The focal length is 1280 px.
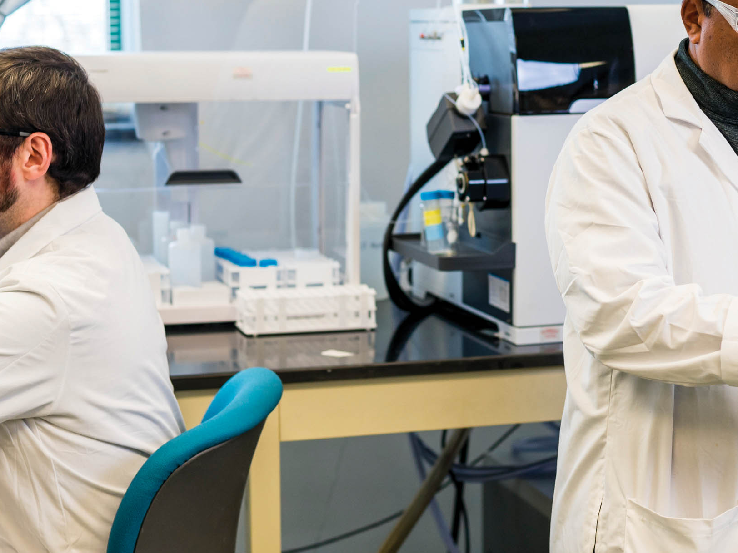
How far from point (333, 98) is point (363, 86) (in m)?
0.56

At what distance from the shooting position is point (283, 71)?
2.40 m

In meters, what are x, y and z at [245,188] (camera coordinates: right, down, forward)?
(-0.25, -0.18, 2.55)

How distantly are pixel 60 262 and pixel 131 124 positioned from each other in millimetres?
1004

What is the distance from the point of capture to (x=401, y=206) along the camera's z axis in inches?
97.7

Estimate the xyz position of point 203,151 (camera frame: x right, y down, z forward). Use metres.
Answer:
(-0.32, -0.24, 2.46)

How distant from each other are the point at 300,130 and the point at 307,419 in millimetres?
642

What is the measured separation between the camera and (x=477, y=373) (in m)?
2.22

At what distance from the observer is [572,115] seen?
86.8 inches

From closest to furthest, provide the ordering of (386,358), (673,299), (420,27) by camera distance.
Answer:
(673,299), (386,358), (420,27)

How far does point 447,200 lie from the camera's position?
2.46 metres

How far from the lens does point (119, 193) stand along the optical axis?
8.19 feet

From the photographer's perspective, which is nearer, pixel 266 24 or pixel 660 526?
pixel 660 526

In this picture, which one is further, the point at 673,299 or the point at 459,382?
the point at 459,382

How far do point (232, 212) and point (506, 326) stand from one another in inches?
24.3

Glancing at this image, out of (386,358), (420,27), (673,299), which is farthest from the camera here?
(420,27)

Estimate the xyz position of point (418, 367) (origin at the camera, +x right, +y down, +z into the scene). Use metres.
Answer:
(0.08, 0.15, 2.19)

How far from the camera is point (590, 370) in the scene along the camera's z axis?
167 centimetres

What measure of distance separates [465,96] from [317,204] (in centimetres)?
45

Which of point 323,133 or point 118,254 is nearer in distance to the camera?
point 118,254

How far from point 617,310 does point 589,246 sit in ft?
0.32

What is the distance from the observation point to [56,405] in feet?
5.15

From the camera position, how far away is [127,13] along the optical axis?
290cm
